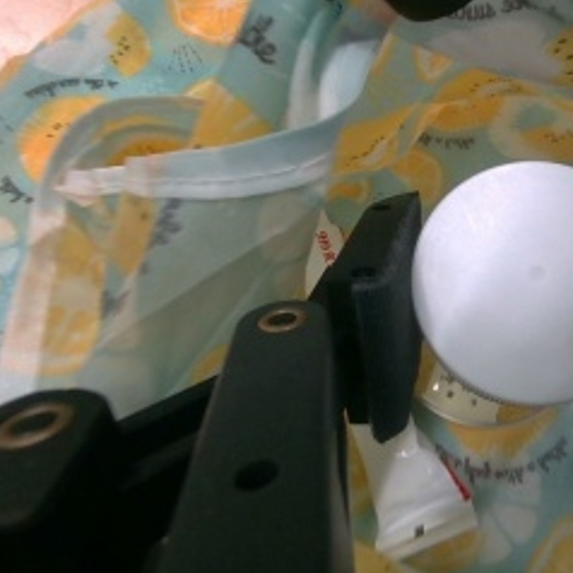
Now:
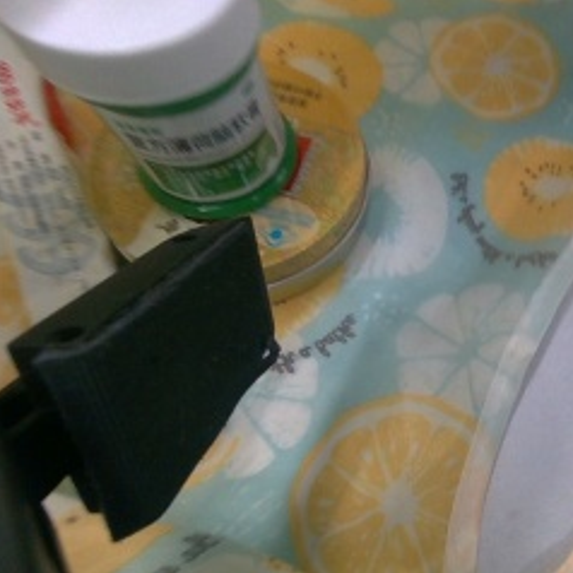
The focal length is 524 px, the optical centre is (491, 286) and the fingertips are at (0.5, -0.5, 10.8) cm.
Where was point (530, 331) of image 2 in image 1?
out of view
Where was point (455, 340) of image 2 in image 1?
out of view
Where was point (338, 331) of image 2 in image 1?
[554, 450]
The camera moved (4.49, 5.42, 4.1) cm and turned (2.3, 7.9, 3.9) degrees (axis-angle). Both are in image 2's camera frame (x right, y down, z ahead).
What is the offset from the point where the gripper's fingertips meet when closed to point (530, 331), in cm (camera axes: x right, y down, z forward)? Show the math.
Same point in image 1: out of view, so can't triangulate
Estimated depth ~ 14.9 cm
Right of the camera = (x - centre x) * depth / focal length = (530 - 491) * 14.9 / 524 = 1.1 cm
Down from the camera = (y - centre y) * depth / focal length = (331 - 286) * 14.9 / 524 = 1.3 cm
From the fingertips = (right, down, depth) - fingertips = (1.1, 1.3, 14.9) - (0.5, -0.5, 10.8) = (0.6, 1.8, 4.1) cm
Between the fingers? no
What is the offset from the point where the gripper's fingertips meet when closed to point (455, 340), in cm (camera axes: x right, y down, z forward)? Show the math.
Same point in image 1: out of view, so can't triangulate
Estimated depth ~ 14.9 cm
Right of the camera = (x - centre x) * depth / focal length = (455 - 491) * 14.9 / 524 = -1.0 cm
Down from the camera = (y - centre y) * depth / focal length = (340 - 286) * 14.9 / 524 = 1.5 cm
From the fingertips = (right, down, depth) - fingertips = (-1.0, 1.5, 14.9) - (0.5, -0.5, 10.8) = (-1.5, 2.0, 4.1) cm
Between the fingers? no
